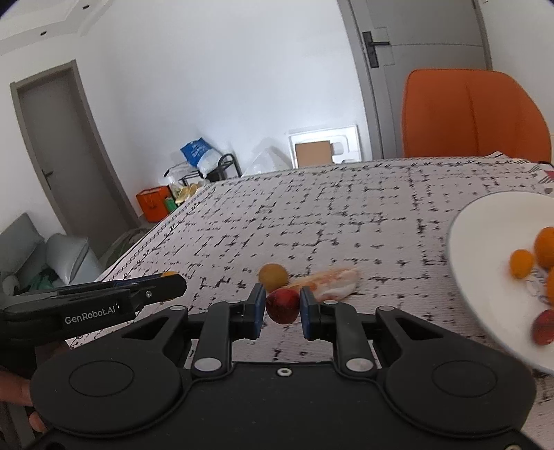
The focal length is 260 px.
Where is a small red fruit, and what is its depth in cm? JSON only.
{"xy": [283, 302], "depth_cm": 12.1}
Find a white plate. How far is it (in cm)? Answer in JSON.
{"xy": [499, 224], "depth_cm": 18.5}
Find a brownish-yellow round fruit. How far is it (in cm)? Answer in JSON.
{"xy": [272, 275], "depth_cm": 22.9}
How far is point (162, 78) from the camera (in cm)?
166.9
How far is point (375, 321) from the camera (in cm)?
8.5
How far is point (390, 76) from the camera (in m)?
1.236
